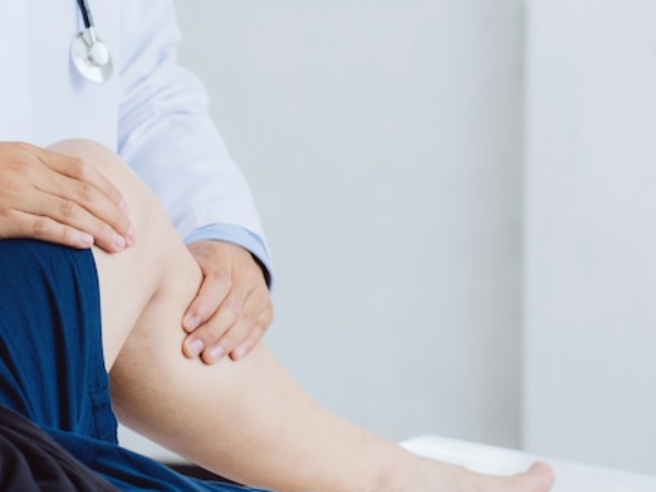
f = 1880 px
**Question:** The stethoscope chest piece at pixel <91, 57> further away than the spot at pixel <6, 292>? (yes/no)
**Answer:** Yes

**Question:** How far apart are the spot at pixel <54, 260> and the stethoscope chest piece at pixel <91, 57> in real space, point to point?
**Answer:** 344 millimeters

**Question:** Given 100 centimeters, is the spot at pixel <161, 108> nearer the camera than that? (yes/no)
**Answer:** No

